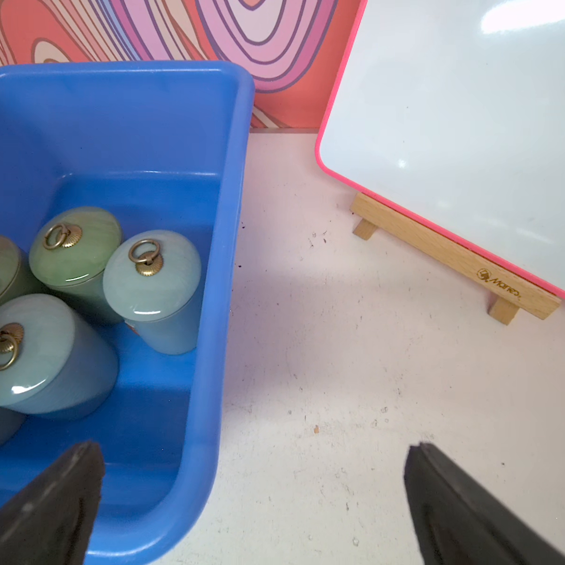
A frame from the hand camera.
Q1. Scanning the image from right to left, would you reach the tea canister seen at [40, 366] before or after the gripper?
A1. after

Q2. Suppose the tea canister is slid to the left in the camera's view while the gripper stays still. Relative to the gripper, is the tea canister moving toward it or away from it?
A2. away from it

